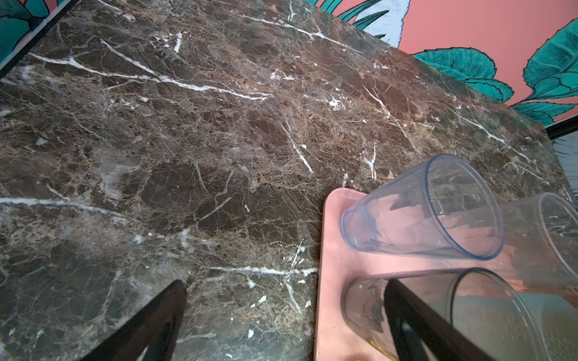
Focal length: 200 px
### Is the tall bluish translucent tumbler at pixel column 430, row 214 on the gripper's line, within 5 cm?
Nope

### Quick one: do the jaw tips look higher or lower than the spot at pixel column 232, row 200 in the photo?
Lower

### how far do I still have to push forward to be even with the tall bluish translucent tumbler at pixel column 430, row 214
0.059 m

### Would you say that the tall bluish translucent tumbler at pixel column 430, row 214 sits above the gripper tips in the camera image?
Yep

